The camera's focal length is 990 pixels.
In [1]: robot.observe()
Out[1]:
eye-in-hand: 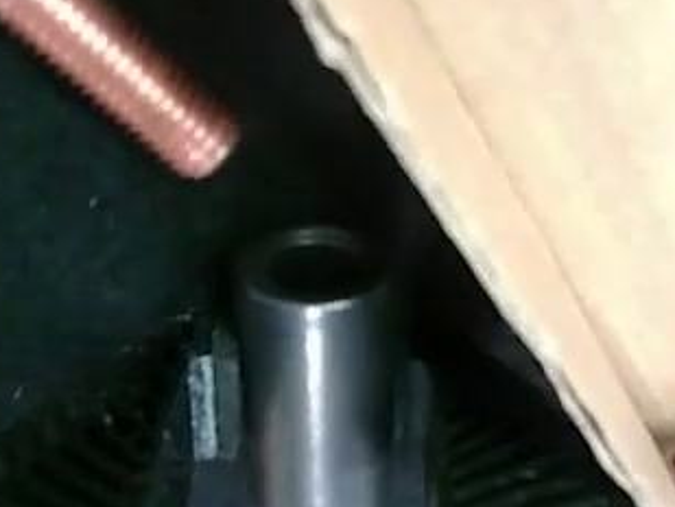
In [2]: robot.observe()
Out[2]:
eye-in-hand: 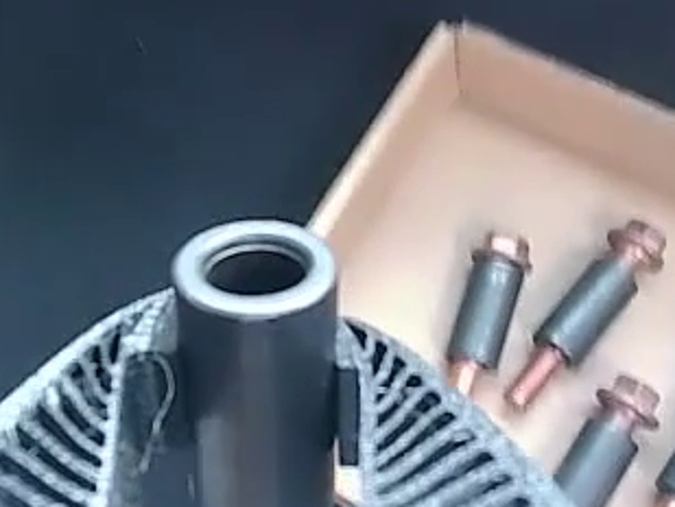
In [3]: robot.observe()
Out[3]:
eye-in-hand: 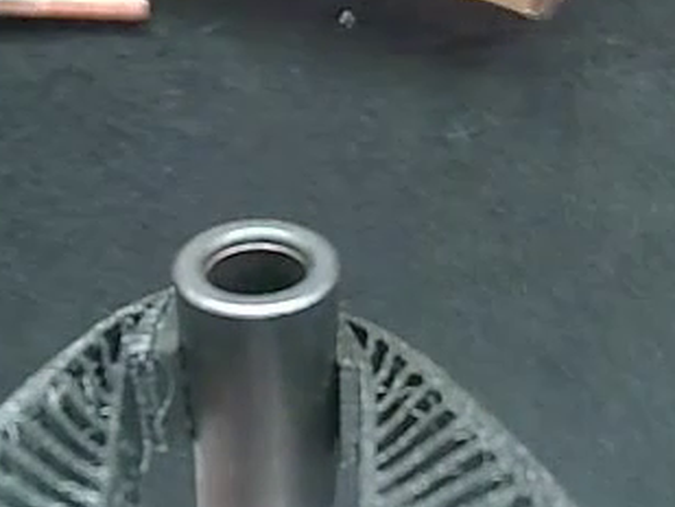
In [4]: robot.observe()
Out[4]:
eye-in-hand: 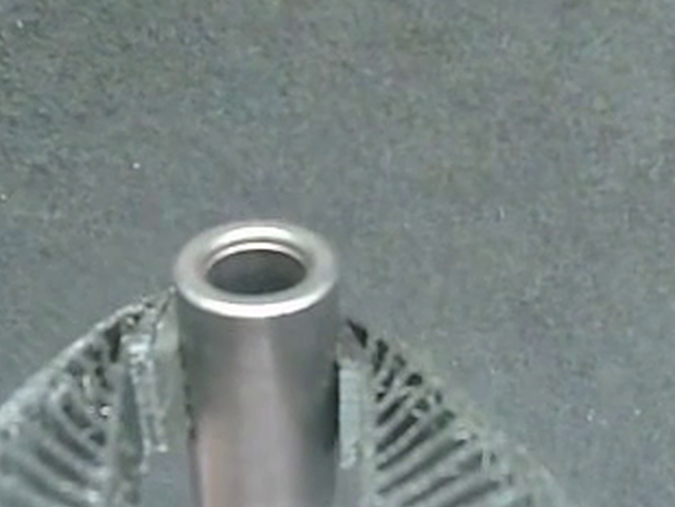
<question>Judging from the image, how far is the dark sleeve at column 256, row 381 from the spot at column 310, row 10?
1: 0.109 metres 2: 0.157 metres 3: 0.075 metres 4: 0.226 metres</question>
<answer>1</answer>
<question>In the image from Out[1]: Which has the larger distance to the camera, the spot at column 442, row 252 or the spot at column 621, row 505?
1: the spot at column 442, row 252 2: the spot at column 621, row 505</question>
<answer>1</answer>
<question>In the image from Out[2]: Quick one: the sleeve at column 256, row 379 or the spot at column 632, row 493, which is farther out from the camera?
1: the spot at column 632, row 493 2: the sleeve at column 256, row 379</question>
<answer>1</answer>
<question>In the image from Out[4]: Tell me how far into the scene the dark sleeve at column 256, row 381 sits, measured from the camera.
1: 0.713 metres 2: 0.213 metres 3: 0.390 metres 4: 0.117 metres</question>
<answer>4</answer>
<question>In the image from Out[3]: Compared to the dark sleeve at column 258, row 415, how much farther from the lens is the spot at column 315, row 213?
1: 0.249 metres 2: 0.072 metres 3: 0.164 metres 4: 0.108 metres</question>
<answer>3</answer>
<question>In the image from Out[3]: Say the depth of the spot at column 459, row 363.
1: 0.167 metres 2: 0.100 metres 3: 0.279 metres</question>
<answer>3</answer>
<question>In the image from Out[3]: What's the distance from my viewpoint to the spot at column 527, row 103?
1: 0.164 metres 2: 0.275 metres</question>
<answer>2</answer>
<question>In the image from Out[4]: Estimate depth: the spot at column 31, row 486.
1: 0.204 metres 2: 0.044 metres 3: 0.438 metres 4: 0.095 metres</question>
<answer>4</answer>
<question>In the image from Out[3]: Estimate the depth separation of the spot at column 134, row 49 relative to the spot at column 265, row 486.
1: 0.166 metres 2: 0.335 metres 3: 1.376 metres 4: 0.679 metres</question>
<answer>1</answer>
